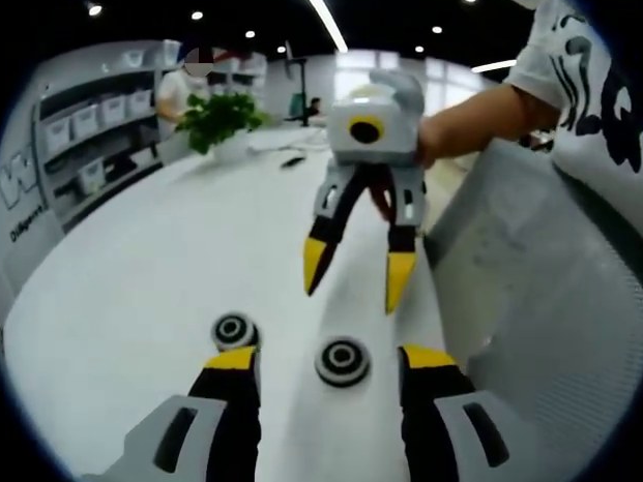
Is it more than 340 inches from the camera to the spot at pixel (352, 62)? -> no
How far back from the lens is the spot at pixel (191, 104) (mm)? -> Around 589 millimetres.
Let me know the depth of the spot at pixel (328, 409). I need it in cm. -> The camera is 13.1 centimetres from the spot at pixel (328, 409).
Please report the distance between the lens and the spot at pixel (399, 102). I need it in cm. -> Around 13.8 centimetres.
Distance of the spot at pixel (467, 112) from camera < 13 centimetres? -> no
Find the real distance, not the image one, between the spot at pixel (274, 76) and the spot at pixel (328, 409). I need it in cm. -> Looks like 501.8 centimetres.
